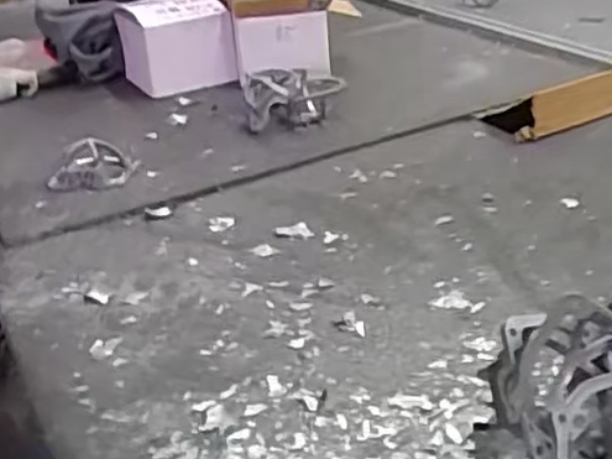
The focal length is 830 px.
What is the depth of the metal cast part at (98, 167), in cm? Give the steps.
Endpoints: (57, 168), (137, 165)
Actual span: about 8.9 cm
Span in pixels = sqrt((137 - 57)^2 + (168 - 165)^2) = 80 px
Depth = focal length * actual span / span in pixels = 830 * 8.9 / 80 = 92.3 cm
